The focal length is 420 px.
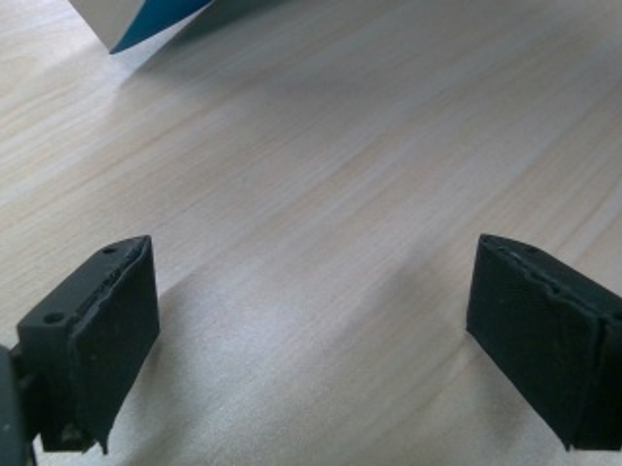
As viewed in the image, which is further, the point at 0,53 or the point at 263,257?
the point at 0,53

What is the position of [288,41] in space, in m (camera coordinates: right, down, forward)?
(-0.009, -0.074, 0.163)

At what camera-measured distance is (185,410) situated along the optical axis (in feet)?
0.316

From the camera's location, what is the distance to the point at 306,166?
0.442 feet

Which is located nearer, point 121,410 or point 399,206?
point 121,410

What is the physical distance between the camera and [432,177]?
138 millimetres

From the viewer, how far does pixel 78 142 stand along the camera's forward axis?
5.09 inches

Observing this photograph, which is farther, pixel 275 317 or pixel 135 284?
pixel 275 317

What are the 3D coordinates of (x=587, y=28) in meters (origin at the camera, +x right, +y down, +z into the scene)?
(0.114, -0.085, 0.186)

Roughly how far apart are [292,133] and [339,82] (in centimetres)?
3.1

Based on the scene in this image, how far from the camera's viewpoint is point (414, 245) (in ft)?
0.411

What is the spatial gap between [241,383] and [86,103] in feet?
0.352

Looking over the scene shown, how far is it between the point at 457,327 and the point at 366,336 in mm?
25

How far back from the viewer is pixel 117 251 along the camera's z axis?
0.082 metres

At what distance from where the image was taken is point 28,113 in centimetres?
13.3

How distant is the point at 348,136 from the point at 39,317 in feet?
0.361

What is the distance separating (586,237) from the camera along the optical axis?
13.4cm
